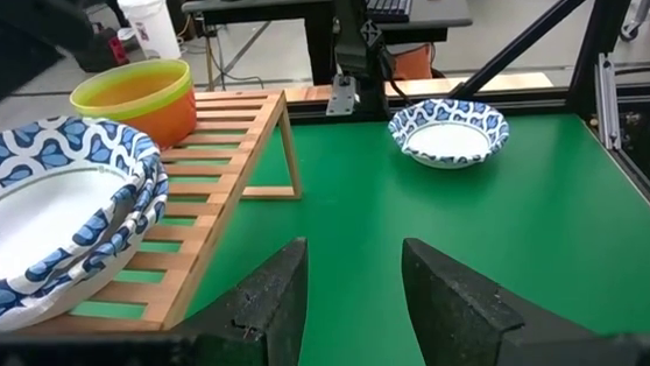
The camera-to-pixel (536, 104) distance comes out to 68cm.
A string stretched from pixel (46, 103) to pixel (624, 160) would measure 371cm.
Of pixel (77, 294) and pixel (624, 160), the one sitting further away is pixel (624, 160).
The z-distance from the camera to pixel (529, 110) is 68cm.
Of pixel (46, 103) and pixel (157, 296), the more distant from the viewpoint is pixel (46, 103).
